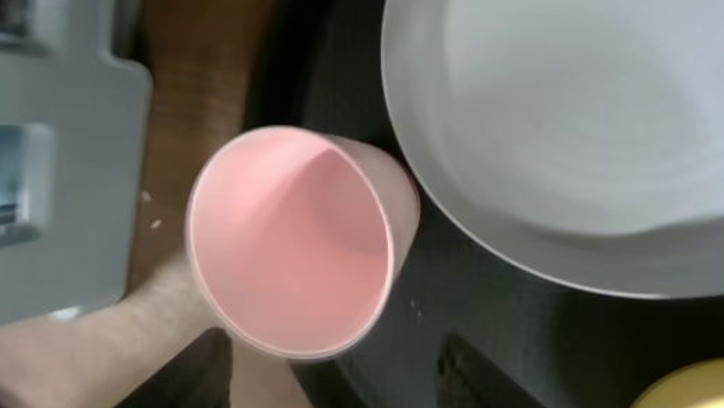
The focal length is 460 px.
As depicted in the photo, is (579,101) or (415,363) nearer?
(579,101)

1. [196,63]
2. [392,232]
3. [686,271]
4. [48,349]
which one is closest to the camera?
[392,232]

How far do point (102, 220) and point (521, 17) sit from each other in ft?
0.826

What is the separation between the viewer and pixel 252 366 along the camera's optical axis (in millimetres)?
276

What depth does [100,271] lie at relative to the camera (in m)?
0.277

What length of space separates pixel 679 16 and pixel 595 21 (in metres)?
0.027

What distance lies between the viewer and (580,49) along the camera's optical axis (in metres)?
0.183

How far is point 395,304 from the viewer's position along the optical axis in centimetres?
23.3

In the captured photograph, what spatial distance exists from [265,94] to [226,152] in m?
0.081

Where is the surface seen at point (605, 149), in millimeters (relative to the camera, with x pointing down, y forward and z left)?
(-22, 187, -97)

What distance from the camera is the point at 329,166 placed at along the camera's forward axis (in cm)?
21.5

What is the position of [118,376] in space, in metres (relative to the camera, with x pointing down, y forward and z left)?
(0.125, 0.322, 0.177)

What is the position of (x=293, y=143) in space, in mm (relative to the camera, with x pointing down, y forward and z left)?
(-21, 159, 24)

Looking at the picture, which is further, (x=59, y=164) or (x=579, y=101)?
(x=59, y=164)

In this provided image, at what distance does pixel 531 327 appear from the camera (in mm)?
212

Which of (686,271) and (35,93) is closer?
(686,271)

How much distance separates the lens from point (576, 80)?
186mm

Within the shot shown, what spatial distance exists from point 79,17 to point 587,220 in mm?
253

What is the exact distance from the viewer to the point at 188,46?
252 mm

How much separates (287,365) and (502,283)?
0.435 feet

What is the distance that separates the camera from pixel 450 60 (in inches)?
7.88

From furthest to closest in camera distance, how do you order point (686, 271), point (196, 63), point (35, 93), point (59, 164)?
point (196, 63)
point (59, 164)
point (35, 93)
point (686, 271)

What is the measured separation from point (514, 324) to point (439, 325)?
0.114 ft
